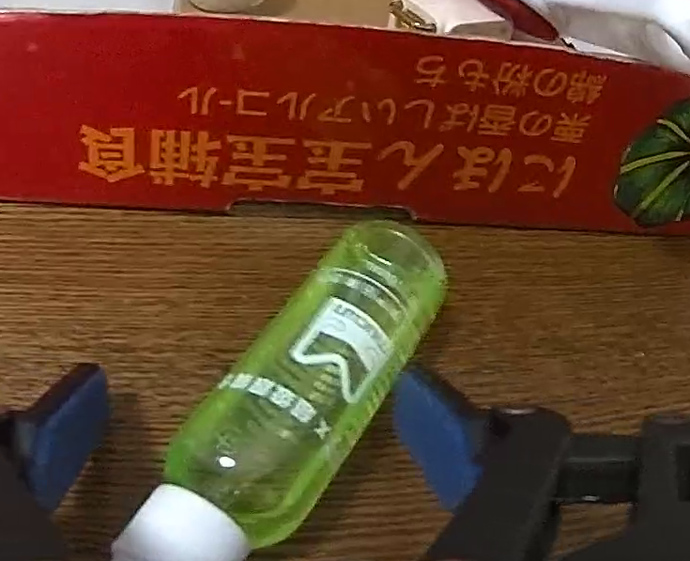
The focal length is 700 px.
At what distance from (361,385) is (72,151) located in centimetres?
11.4

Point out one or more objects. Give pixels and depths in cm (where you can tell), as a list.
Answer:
- green transparent bottle (314, 378)
- red cardboard box (258, 152): 20.3 cm

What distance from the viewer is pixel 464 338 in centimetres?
20.3

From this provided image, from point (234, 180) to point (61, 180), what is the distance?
5.4cm

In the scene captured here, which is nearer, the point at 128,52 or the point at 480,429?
the point at 480,429

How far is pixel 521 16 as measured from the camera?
264 mm

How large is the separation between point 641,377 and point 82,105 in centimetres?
18.5

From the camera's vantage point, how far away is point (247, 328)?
7.58 inches

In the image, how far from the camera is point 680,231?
0.823ft

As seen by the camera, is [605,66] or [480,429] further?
[605,66]

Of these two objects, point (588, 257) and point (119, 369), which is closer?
point (119, 369)

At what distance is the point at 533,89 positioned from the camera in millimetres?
195

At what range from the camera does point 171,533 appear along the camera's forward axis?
119 mm

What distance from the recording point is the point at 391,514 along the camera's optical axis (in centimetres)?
16.2

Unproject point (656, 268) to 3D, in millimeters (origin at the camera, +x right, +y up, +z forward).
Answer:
(114, 2, 239)

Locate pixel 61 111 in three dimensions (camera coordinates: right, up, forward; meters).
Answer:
(-0.080, 0.047, 0.184)

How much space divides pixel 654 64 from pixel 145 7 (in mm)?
159

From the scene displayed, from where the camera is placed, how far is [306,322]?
5.99 inches
